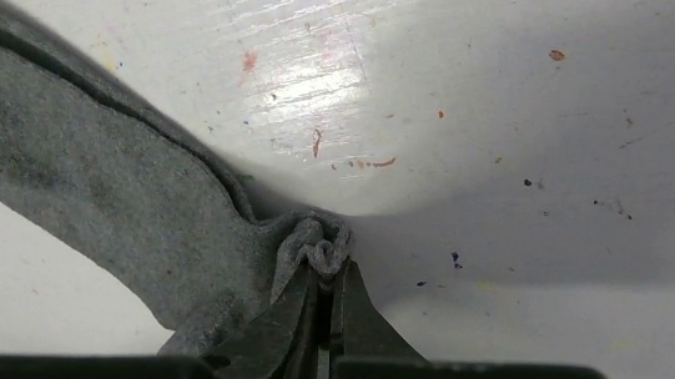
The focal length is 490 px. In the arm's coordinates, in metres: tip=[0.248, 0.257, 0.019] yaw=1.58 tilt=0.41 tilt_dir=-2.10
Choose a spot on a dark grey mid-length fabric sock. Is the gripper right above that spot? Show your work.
Dark grey mid-length fabric sock: pixel (40, 127)
Going straight down, the gripper lands at: (341, 253)
Offset right in the image ≈ -0.108 m
Offset up in the image ≈ 0.028 m
Image right, in the arm's axes = (cos(yaw), sin(yaw)) = (cos(1.58), sin(1.58)) = (-0.009, 1.000)
Image up, in the arm's axes = (-sin(yaw), cos(yaw)) = (-1.000, -0.009)
Move = offset right * image right + offset up * image up = -0.108 * (-0.009, 1.000) + 0.028 * (-1.000, -0.009) = (-0.027, -0.108) m
New position = tip + move = (0.248, 0.257) + (-0.027, -0.108) = (0.221, 0.149) m
Length of the move = sqrt((-0.027)^2 + (-0.108)^2) = 0.111 m
Lined up (within 0.02 m)? 0.111 >= 0.02, so no
